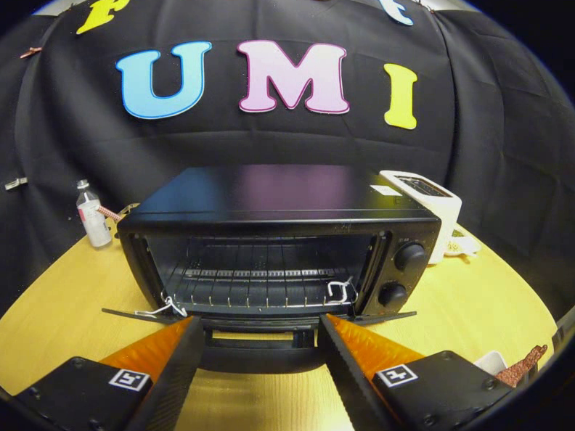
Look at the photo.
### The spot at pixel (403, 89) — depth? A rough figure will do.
about 72 cm

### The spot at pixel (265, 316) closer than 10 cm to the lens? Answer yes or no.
no

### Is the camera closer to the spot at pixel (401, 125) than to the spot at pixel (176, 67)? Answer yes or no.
no

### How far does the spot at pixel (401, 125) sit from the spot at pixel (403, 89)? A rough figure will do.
about 17 cm

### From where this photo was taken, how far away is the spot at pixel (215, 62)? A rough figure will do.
about 58 cm

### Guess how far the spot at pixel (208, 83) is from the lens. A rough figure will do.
about 61 cm

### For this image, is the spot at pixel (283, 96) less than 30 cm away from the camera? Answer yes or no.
no

